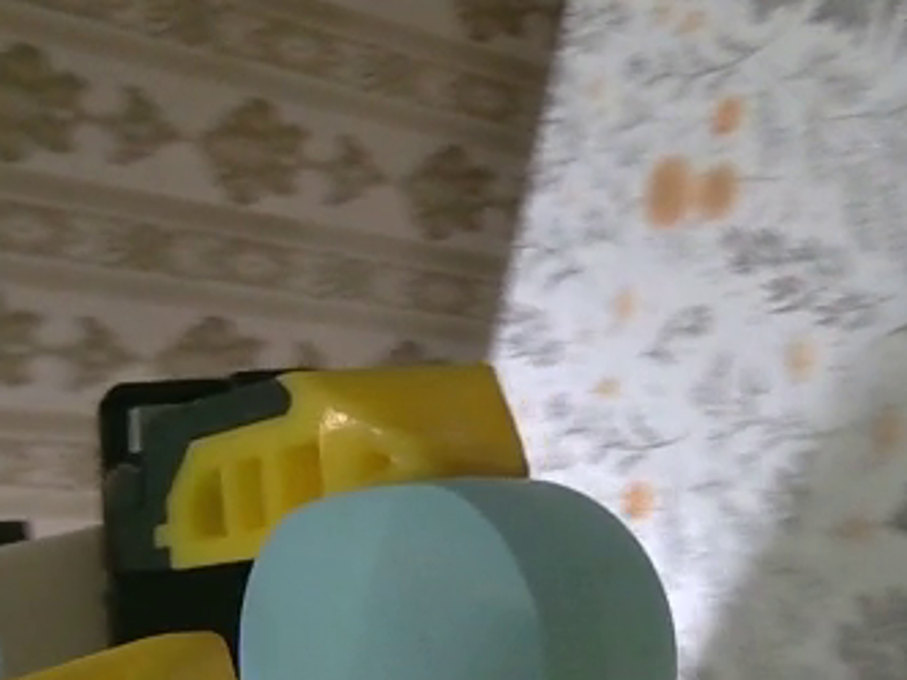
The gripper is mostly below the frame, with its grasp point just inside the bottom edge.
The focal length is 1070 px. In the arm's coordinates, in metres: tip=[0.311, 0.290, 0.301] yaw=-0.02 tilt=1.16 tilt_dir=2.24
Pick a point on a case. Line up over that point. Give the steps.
Case: pixel (452, 667)
Where the gripper would land: right of the picture
Gap right in the picture: about -0.023 m
Gap up in the picture: about 0.002 m
Picture right, in the arm's axes = (cos(yaw), sin(yaw)) = (cos(-0.02), sin(-0.02)) = (1.000, -0.020)
Picture up, in the arm's axes = (-sin(yaw), cos(yaw)) = (0.020, 1.000)
Move = gap right * picture right + gap up * picture up = -0.023 * (1.000, -0.020) + 0.002 * (0.020, 1.000) = (-0.023, 0.002) m
New position = tip + move = (0.311, 0.290) + (-0.023, 0.002) = (0.288, 0.292) m
Distance to move = sqrt((-0.023)^2 + 0.002^2) = 0.023 m
Lined up to begin with (within 0.02 m)? 0.023 >= 0.02, so no
